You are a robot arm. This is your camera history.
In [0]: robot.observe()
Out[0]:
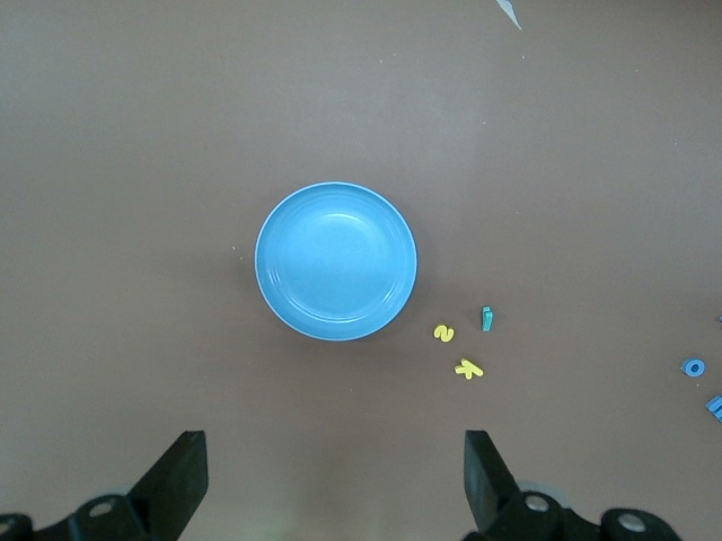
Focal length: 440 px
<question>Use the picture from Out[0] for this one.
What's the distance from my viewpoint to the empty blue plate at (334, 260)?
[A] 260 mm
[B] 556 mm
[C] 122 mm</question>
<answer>B</answer>
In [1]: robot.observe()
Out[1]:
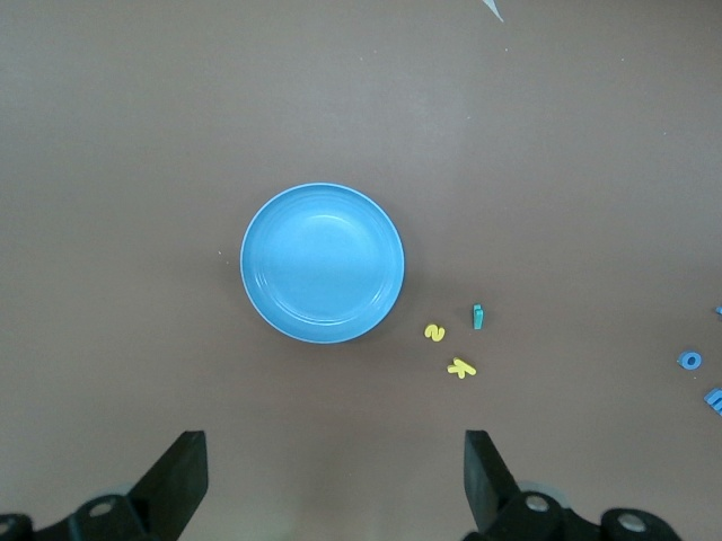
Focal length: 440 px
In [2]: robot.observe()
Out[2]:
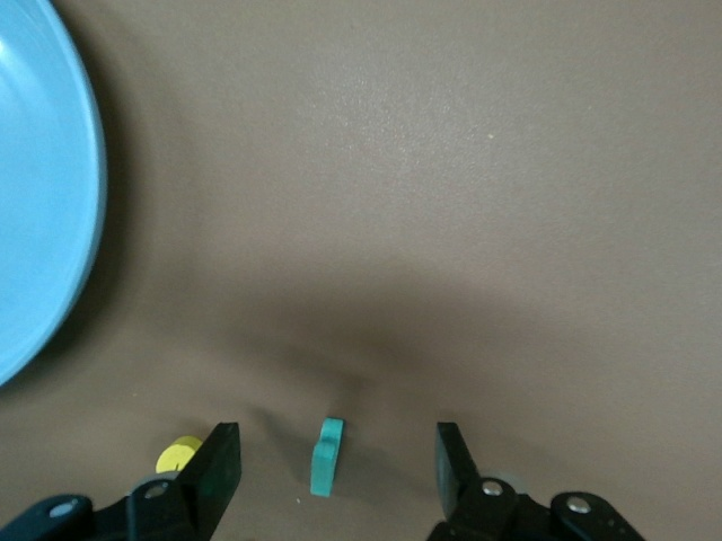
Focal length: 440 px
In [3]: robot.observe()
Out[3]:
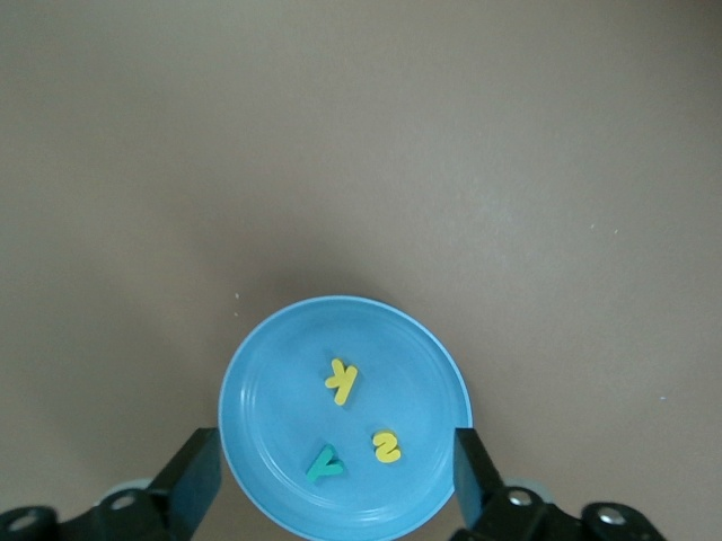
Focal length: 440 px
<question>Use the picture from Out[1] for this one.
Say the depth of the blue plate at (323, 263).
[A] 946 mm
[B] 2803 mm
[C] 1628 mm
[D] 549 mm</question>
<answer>D</answer>
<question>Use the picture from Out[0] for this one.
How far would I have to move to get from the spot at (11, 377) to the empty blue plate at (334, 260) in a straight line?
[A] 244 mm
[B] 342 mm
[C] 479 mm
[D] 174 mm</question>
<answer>C</answer>
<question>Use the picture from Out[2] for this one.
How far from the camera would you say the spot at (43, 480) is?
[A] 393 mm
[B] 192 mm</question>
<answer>B</answer>
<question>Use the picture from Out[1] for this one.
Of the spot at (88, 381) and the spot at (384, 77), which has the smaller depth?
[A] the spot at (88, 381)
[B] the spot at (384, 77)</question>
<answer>B</answer>
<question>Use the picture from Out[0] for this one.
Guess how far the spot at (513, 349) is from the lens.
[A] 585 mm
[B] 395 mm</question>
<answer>A</answer>
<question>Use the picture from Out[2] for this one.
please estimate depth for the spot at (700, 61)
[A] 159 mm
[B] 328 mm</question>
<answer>A</answer>
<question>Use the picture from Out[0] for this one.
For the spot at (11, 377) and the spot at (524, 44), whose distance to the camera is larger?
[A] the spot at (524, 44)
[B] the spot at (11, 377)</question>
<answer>B</answer>
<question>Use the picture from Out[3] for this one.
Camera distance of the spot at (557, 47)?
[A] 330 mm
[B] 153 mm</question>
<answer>A</answer>
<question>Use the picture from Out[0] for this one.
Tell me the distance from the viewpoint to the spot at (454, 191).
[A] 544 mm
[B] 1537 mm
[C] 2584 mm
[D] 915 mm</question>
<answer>A</answer>
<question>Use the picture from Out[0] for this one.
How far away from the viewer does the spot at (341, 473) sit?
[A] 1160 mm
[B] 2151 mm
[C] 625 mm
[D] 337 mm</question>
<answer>C</answer>
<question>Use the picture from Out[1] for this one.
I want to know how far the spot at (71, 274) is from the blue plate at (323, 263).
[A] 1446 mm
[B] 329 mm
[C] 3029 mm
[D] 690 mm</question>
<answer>B</answer>
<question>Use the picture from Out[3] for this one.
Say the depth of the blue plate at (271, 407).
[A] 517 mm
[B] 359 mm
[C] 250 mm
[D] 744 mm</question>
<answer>B</answer>
